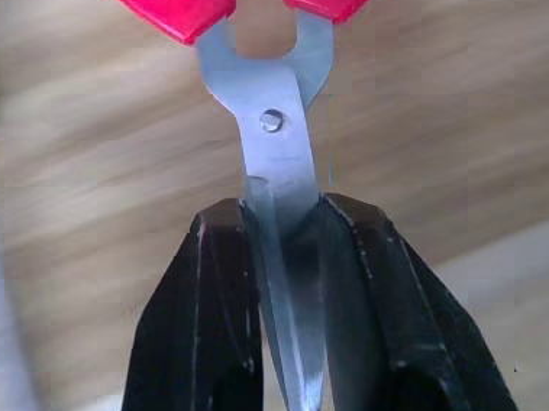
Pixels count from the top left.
Q: If I drew a straight line from the surface at column 74, row 172 to the surface at column 9, row 356, how long would it be? No need to be exact. Say it as you would aloud.
A: forty-six millimetres
Q: Checking: how far is the surface at column 76, row 172 from my camera right now? No need to be exact. Say it as you would aloud.
A: one hundred thirty-eight millimetres
Q: What's the distance from my viewpoint to the surface at column 351, row 242? No need to be exact. Say it as you would aloud.
A: eighty-two millimetres
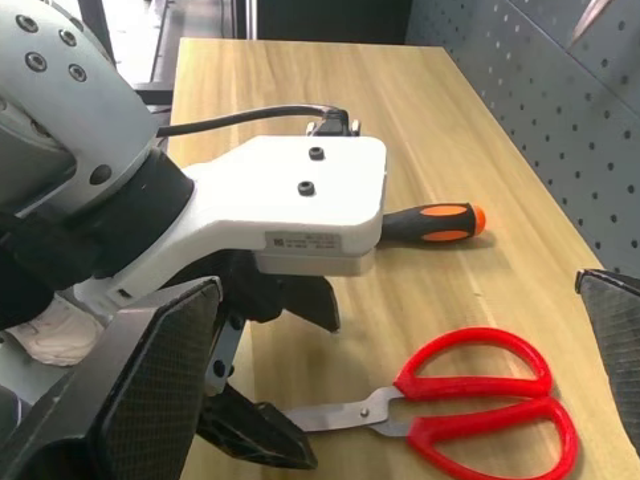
Q: If I drew a straight line from the surface at column 137, row 466 to the surface at column 153, row 241, how long would it be? No need to be exact. Say it as you would aloud.
A: one hundred thirteen millimetres
Q: Checking: how far is the surface at column 51, row 204 from my camera right now? No need to be exact. Say it as you would aloud.
A: one hundred sixty-two millimetres
Q: What's the distance from my viewpoint to the surface at column 543, row 145? No need to be exact. Say it as you would aloud.
A: four hundred two millimetres
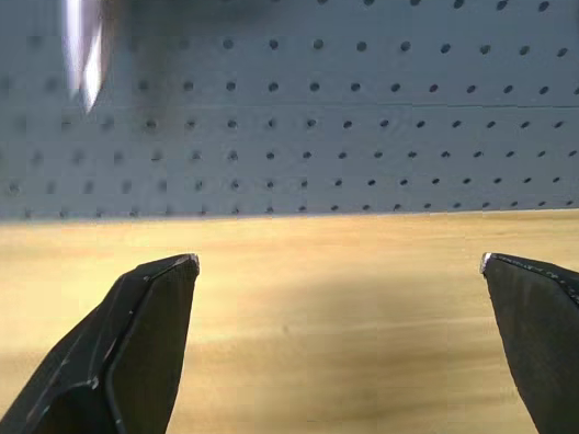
Q: If I drew a straight line from the surface at column 540, row 368 to the surface at column 171, row 294, how long would it be? No need to be exact. Say it as you would aloud.
A: seventy-four millimetres
Q: Checking: how far is the surface at column 171, row 294 from my camera right now? No need to be exact. Say it as you would aloud.
A: eighty-eight millimetres
Q: What's the distance from my viewpoint to the surface at column 540, row 368? No need to be exact. Say it as you would aloud.
A: eighty millimetres
